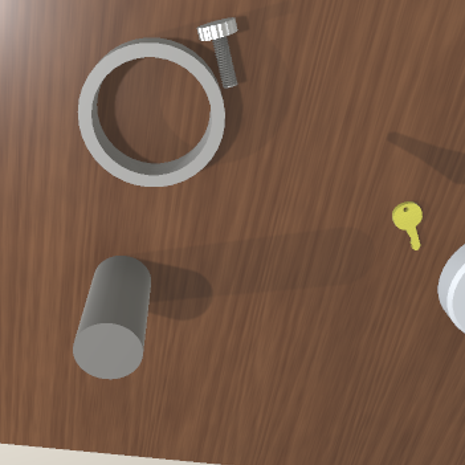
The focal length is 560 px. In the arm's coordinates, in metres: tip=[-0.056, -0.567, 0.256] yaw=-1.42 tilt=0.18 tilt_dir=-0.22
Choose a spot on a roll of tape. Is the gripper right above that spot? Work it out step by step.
Roll of tape: pixel (125, 162)
Going straight down, the gripper lands at: (198, 113)
Error right in the image: about -0.051 m
Error up in the image: about -0.030 m
Image right, in the arm's axes = (cos(yaw), sin(yaw)) = (cos(-1.42), sin(-1.42)) = (0.150, -0.989)
Image up, in the arm's axes = (-sin(yaw), cos(yaw)) = (0.989, 0.150)
Move = error right * image right + error up * image up = -0.051 * (0.150, -0.989) + (-0.030) * (0.989, 0.150) = (-0.037, 0.046) m
New position = tip + move = (-0.056, -0.567) + (-0.037, 0.046) = (-0.093, -0.521) m
Distance to move = sqrt((-0.037)^2 + 0.046^2) = 0.059 m
Lined up (within 0.02 m)? 0.059 >= 0.02, so no
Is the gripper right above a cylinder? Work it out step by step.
Cylinder: pixel (114, 319)
Going straight down, the gripper lands at: (198, 113)
Error right in the image: about -0.055 m
Error up in the image: about -0.109 m
Image right, in the arm's axes = (cos(yaw), sin(yaw)) = (cos(-1.42), sin(-1.42)) = (0.150, -0.989)
Image up, in the arm's axes = (-sin(yaw), cos(yaw)) = (0.989, 0.150)
Move = error right * image right + error up * image up = -0.055 * (0.150, -0.989) + (-0.109) * (0.989, 0.150) = (-0.116, 0.038) m
New position = tip + move = (-0.056, -0.567) + (-0.116, 0.038) = (-0.172, -0.529) m
Distance to move = sqrt((-0.116)^2 + 0.038^2) = 0.122 m
Lined up (within 0.02 m)? 0.122 >= 0.02, so no
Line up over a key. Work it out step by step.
Key: pixel (408, 220)
Going straight down, the gripper lands at: (198, 113)
Error right in the image: about 0.154 m
Error up in the image: about -0.080 m
Image right, in the arm's axes = (cos(yaw), sin(yaw)) = (cos(-1.42), sin(-1.42)) = (0.150, -0.989)
Image up, in the arm's axes = (-sin(yaw), cos(yaw)) = (0.989, 0.150)
Move = error right * image right + error up * image up = 0.154 * (0.150, -0.989) + (-0.080) * (0.989, 0.150) = (-0.056, -0.164) m
New position = tip + move = (-0.056, -0.567) + (-0.056, -0.164) = (-0.112, -0.731) m
Distance to move = sqrt((-0.056)^2 + (-0.164)^2) = 0.173 m
Lined up to begin with (within 0.02 m)? 0.173 >= 0.02, so no
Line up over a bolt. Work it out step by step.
Bolt: pixel (221, 47)
Going straight down, the gripper lands at: (198, 113)
Error right in the image: about 0.014 m
Error up in the image: about 0.045 m
Image right, in the arm's axes = (cos(yaw), sin(yaw)) = (cos(-1.42), sin(-1.42)) = (0.150, -0.989)
Image up, in the arm's axes = (-sin(yaw), cos(yaw)) = (0.989, 0.150)
Move = error right * image right + error up * image up = 0.014 * (0.150, -0.989) + 0.045 * (0.989, 0.150) = (0.047, -0.007) m
New position = tip + move = (-0.056, -0.567) + (0.047, -0.007) = (-0.009, -0.574) m
Distance to move = sqrt(0.047^2 + (-0.007)^2) = 0.048 m
Lined up to begin with (within 0.02 m)? 0.048 >= 0.02, so no
